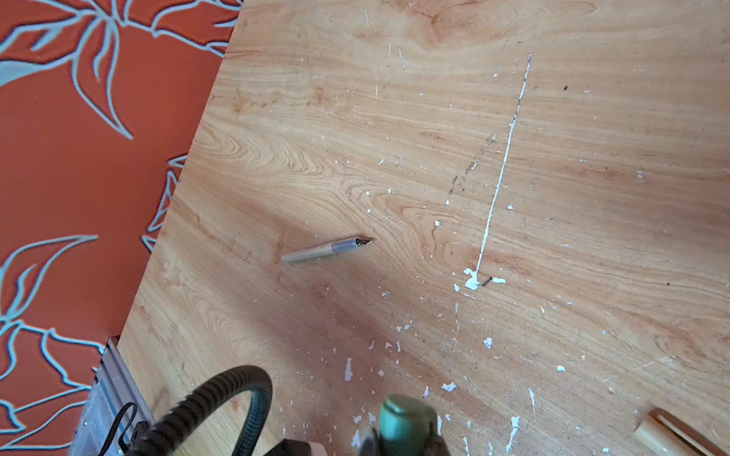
Which of these is closer to the viewer: pixel (150,416) or the green cap at (405,423)? Tell me briefly.

The green cap at (405,423) is nearer the lens.

What's the depth of pixel (423,159) in this frame? A rough figure will do. Tell me briefly.

Its depth is about 329 millimetres.

From where this photo was taken, how far away is pixel (76,396)? A rough figure will do. Tell me briefly.

Approximately 681 millimetres.

Compute the depth of pixel (480,240) in camera coordinates. A rough figure will do. Tell me briefly.

274 millimetres.

